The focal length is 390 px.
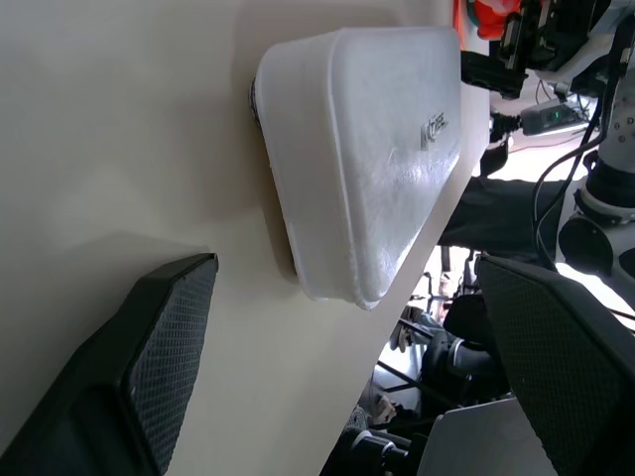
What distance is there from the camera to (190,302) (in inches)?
3.14

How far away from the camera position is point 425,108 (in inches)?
6.39

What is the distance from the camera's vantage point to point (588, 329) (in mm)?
62

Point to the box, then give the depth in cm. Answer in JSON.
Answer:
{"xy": [367, 149], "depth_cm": 10.5}

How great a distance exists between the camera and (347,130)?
0.097 metres

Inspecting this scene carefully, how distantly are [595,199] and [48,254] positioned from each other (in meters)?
0.417

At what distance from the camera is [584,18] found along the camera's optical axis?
0.244m

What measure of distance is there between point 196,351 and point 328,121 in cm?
6.1

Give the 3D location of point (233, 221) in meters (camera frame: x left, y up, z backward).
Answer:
(0.025, 0.005, -0.116)

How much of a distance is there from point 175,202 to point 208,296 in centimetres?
2.5

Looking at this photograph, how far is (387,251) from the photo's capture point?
12.6 centimetres

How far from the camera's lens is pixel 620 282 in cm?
35.1

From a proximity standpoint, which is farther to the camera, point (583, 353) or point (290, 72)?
point (290, 72)

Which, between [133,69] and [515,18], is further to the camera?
[515,18]

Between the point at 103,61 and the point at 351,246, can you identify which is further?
the point at 351,246

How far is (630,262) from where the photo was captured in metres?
0.343

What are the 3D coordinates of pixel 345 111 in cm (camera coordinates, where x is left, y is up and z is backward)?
(-0.7, 3.1, -9.5)

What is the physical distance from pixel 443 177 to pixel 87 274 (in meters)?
0.165
